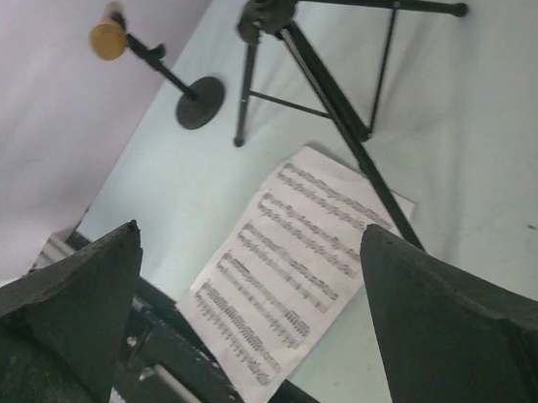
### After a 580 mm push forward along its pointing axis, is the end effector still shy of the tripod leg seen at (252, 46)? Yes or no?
no

